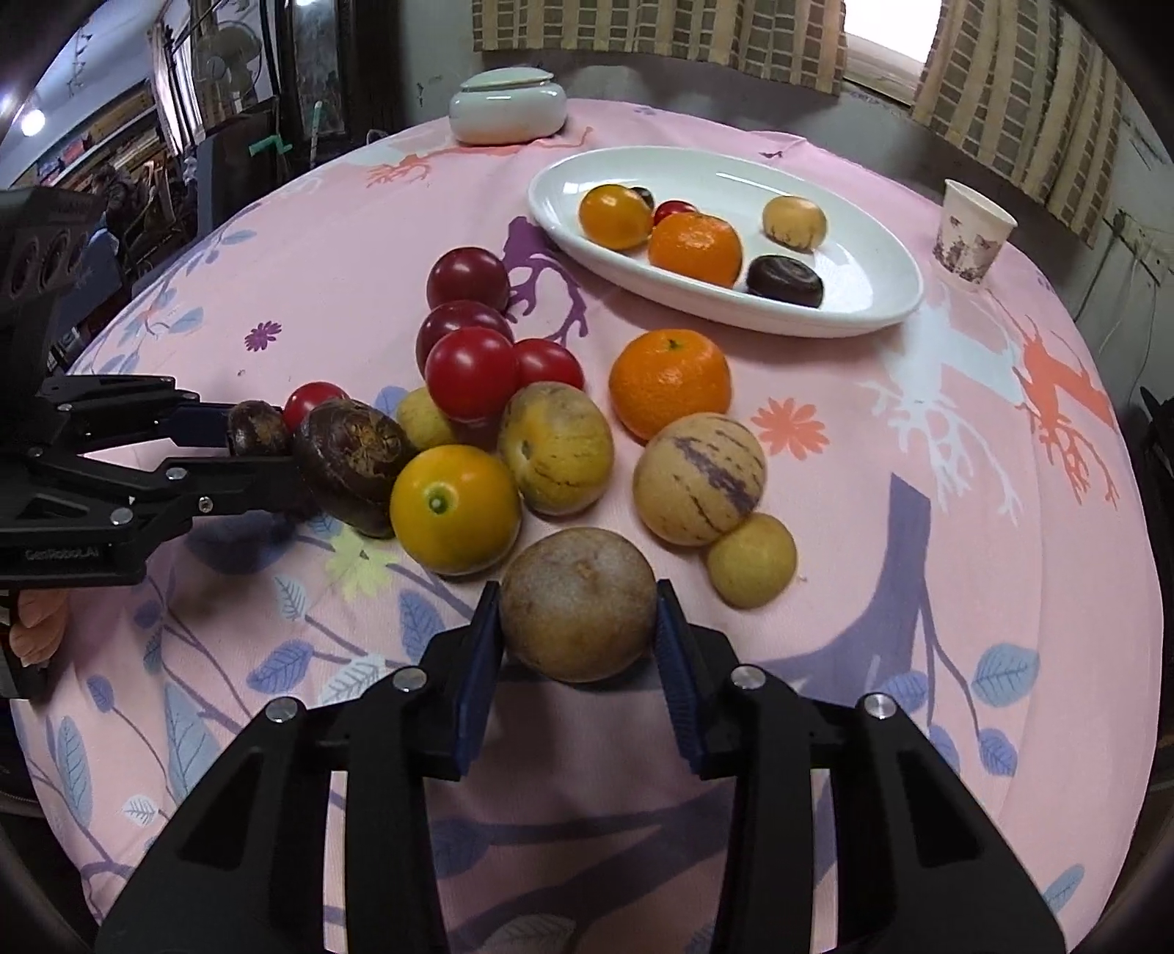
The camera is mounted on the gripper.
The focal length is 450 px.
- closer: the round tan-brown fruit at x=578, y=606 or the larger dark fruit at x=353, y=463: The round tan-brown fruit.
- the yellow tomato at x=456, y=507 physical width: 3.8 centimeters.
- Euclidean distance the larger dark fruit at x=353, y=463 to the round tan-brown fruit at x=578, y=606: 8.0 centimeters.
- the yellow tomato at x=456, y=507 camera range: 11.6 centimeters.
